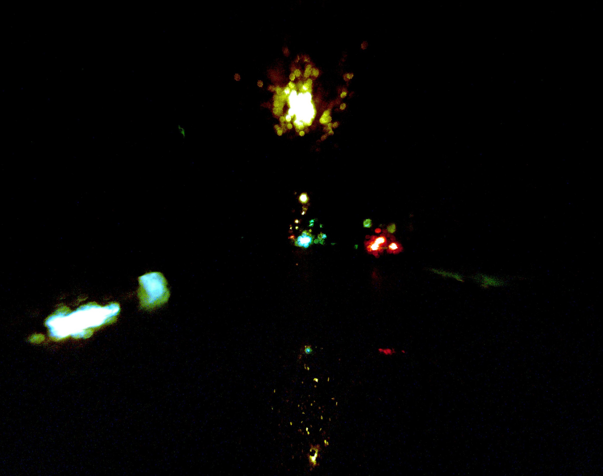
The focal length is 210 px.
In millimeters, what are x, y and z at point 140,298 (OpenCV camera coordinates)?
(-3093, 1106, 4032)

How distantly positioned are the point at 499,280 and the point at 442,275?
5.63 ft

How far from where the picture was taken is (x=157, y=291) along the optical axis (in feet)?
13.3

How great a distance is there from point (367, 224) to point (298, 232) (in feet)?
60.0

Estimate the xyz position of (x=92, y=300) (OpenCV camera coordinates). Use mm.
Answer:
(-2785, 793, 2798)

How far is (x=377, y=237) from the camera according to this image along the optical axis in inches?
925

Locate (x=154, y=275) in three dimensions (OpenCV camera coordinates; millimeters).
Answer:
(-2768, 654, 3947)

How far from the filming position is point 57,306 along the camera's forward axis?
2.41 metres

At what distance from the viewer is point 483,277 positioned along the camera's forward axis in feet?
17.6

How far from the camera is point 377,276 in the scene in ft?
28.6

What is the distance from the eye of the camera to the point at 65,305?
249 cm

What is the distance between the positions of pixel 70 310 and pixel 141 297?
66.2 inches

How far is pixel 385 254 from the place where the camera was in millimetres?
13187

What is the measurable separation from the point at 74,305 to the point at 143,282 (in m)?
1.38

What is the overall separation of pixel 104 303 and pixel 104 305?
13 centimetres

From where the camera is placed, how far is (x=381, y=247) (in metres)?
13.4

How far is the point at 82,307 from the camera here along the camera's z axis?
2552 mm

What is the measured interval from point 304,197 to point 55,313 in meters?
36.6
